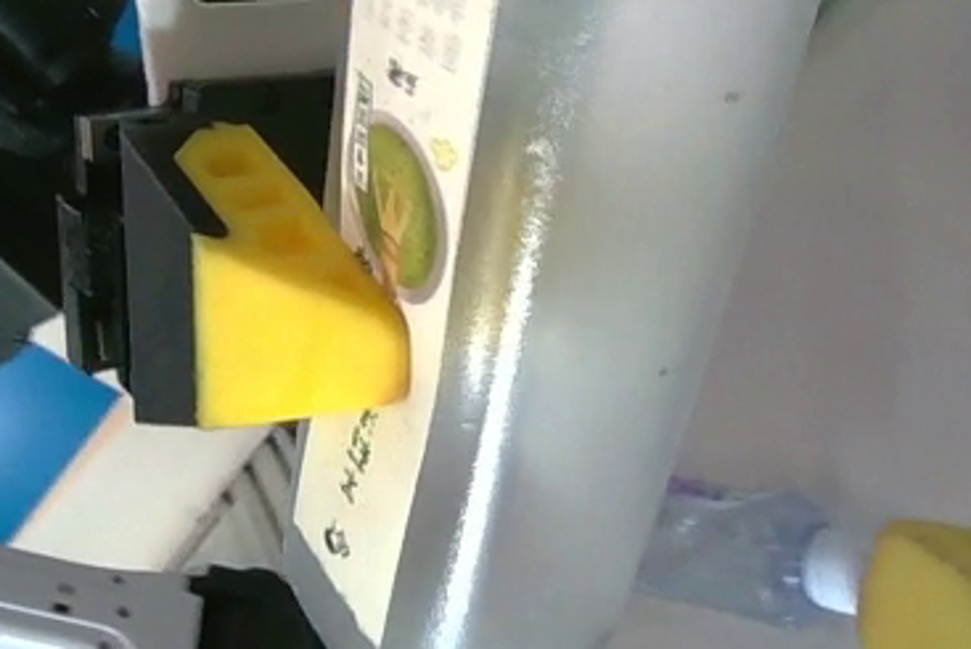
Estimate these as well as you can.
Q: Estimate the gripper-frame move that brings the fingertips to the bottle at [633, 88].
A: Right: 1.4 inches, up: 1.0 inches and forward: 2.2 inches
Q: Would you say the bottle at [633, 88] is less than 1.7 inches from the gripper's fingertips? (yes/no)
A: No
